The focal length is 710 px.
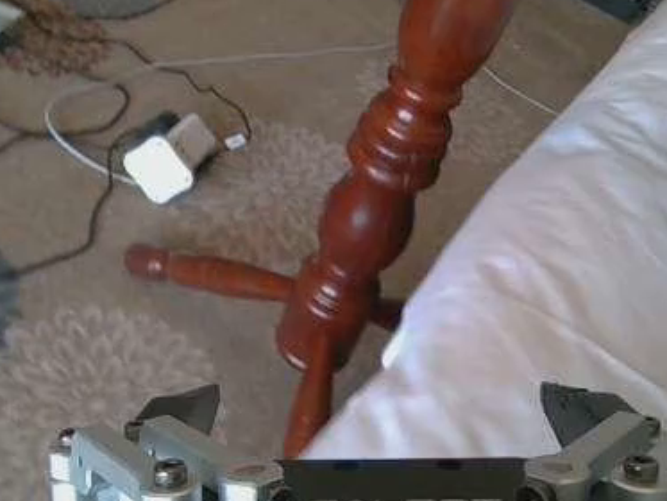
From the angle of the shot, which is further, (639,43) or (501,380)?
(639,43)

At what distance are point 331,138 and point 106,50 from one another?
520 millimetres

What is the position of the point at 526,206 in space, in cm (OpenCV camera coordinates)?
(12.1, -2.8, 44.0)

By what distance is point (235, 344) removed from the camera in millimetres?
1067

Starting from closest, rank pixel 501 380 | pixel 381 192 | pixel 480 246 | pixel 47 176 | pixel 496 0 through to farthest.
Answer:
pixel 501 380 < pixel 480 246 < pixel 496 0 < pixel 381 192 < pixel 47 176

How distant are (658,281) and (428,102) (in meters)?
0.342

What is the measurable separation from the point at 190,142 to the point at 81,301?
356 millimetres

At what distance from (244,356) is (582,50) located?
1.789m

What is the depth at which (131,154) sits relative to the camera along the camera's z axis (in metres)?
1.186

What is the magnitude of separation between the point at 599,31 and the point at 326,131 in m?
1.479

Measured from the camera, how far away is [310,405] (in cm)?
88.7

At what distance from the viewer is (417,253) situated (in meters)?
1.357

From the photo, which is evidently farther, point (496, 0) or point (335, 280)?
point (335, 280)

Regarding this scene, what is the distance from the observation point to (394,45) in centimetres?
193.6

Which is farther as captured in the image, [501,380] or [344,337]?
[344,337]

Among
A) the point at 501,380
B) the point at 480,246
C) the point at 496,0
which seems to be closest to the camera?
the point at 501,380

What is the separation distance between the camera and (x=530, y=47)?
221.3cm

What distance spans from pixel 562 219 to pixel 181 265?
73.6 centimetres

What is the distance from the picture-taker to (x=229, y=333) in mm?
1080

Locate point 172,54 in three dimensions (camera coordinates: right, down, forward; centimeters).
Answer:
(-36.0, -44.0, 157.6)

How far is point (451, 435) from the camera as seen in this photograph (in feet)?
0.934

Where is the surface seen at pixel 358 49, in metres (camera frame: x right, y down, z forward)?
(0.067, -0.535, 1.860)

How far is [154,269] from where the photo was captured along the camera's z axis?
1.074 metres
